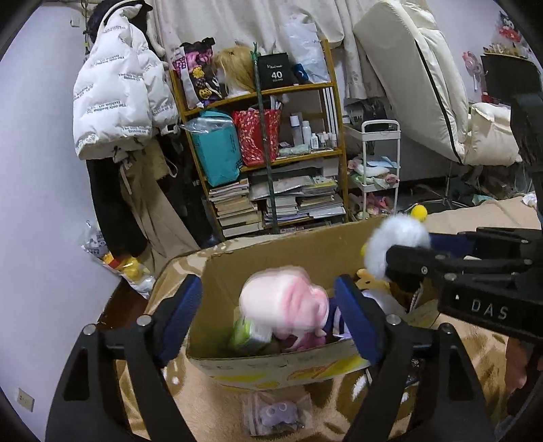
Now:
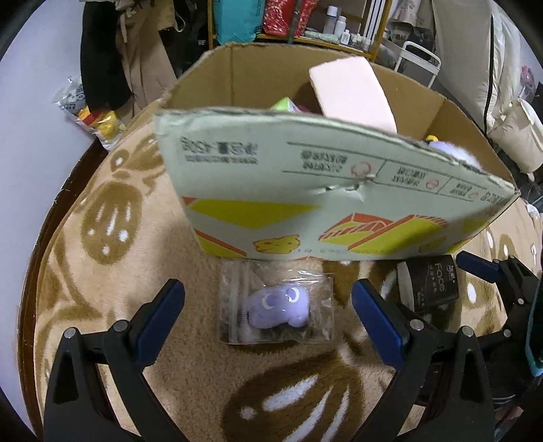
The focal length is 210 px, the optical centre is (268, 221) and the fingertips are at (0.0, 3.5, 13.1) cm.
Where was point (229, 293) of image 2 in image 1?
[247, 410]
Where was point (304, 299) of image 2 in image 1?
[290, 408]
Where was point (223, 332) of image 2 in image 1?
[247, 430]
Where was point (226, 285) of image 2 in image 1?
[245, 406]
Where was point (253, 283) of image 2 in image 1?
[260, 403]
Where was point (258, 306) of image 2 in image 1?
[264, 415]
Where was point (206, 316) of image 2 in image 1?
[236, 423]
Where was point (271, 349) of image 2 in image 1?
[277, 436]
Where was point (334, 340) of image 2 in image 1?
[316, 427]
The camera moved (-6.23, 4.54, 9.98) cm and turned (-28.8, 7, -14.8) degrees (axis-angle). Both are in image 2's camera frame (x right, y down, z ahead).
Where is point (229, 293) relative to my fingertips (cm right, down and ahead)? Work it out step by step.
In image 1: (247, 410)
Lens distortion: too large to triangulate
Depth by eye: about 13.6 cm
Right of the camera: about -2.7 cm
Down from the camera: about 4.9 cm
From the fingertips = (right, down, depth) - fingertips = (-2.7, 4.9, 13.6) - (0.0, 3.5, 13.1) = (-2.7, 1.4, 0.5) cm
Between the fingers? maybe
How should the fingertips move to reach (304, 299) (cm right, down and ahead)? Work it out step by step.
In image 1: (290, 408)
Lens distortion: too large to triangulate
Depth by eye: about 12.6 cm
Right of the camera: about 2.3 cm
Down from the camera: about 4.9 cm
From the fingertips = (right, down, depth) - fingertips = (2.3, 4.9, 12.6) - (0.0, 3.5, 13.1) = (2.3, 1.4, -0.5) cm
Between the fingers? maybe
